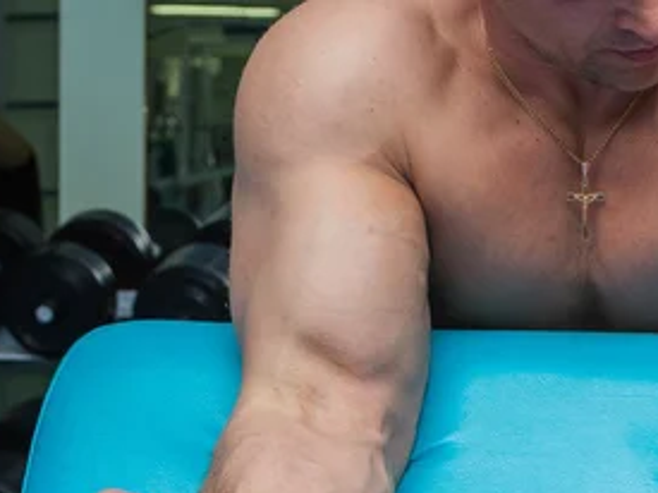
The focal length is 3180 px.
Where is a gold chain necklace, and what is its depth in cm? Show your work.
Pixel: (585, 161)
Opposite edges: (489, 44), (604, 199)
Apparent size = sqrt((604 - 489)**2 + (199 - 44)**2) = 193 px
Real size ~ 12.0 cm
Distance = focal length * real size / apparent size = 3180 * 12.0 / 193 = 197.7 cm
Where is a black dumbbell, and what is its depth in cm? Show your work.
Pixel: (75, 281)
Opposite edges: (13, 336), (139, 223)
Apparent size = sqrt((139 - 13)**2 + (336 - 223)**2) = 169 px
Real size ~ 22.0 cm
Distance = focal length * real size / apparent size = 3180 * 22.0 / 169 = 414.0 cm
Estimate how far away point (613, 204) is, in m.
1.982
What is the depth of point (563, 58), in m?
1.933
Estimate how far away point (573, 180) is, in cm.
198.2
